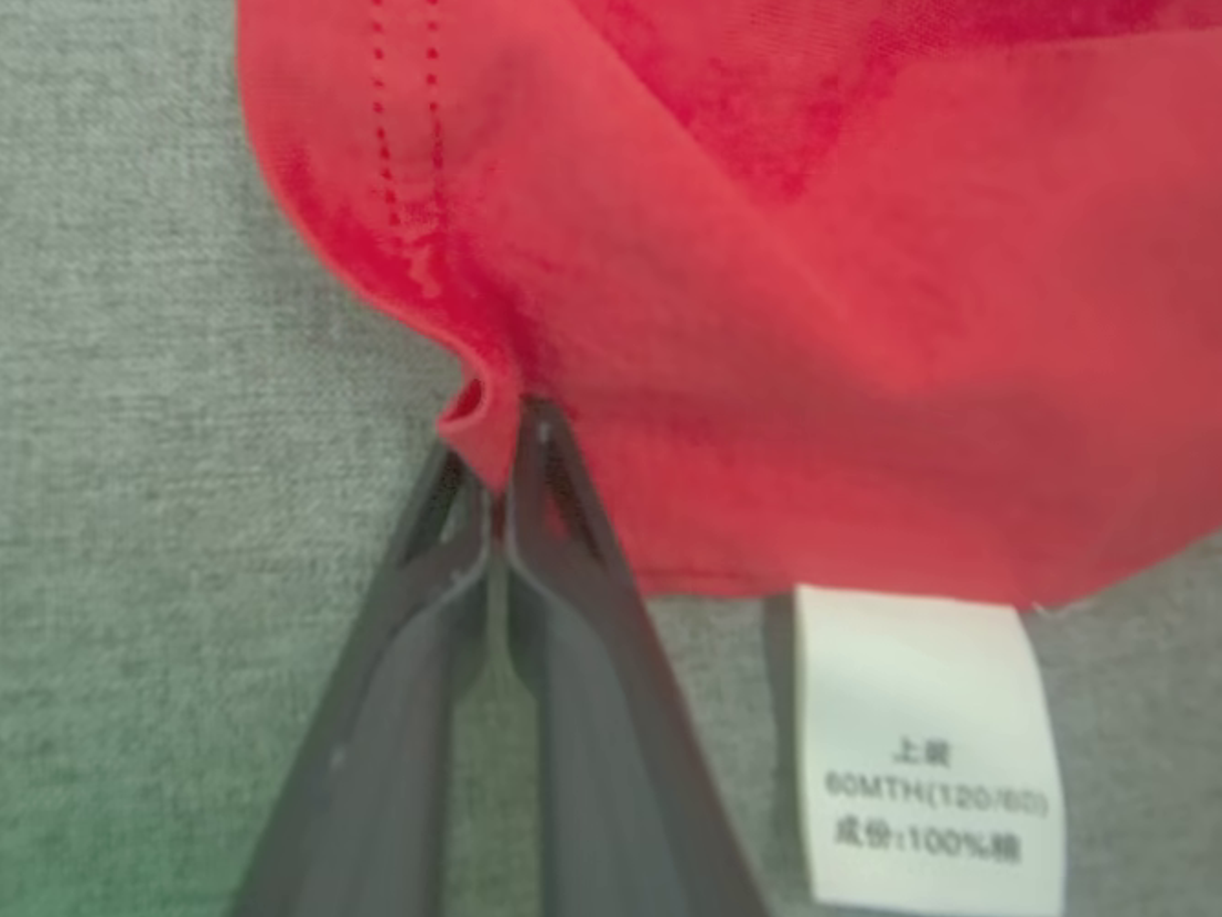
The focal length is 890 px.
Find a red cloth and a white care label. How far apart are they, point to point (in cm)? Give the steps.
Red cloth: pixel (897, 86), depth ≈ 12.4 cm
White care label: pixel (930, 782), depth ≈ 9.5 cm
Offset across the image ≈ 8.6 cm
Depth offset = 12.4 - 9.5 = 2.9 cm
Total distance = sqrt(offset across the image^2 + depth offset^2) = sqrt(8.6^2 + 2.9^2) = 9.1 cm
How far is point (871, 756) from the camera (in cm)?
9.5
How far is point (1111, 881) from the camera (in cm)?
10.0
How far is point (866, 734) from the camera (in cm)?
9.6
